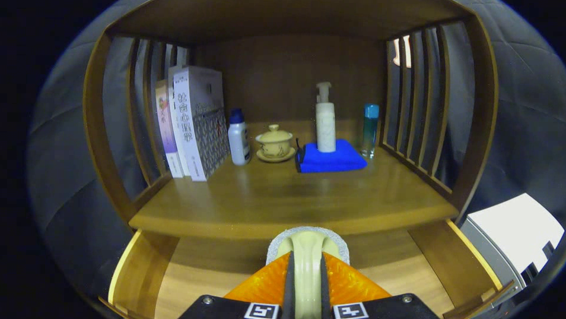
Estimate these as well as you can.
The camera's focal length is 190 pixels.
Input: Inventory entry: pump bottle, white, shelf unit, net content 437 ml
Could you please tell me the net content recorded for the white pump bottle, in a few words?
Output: 437 ml
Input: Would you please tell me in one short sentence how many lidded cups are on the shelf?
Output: There is one lidded cup on the shelf.
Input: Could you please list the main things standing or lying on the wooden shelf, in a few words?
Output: Books, bottles, a lidded cup, a folded cloth
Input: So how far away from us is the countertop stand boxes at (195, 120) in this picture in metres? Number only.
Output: 0.339
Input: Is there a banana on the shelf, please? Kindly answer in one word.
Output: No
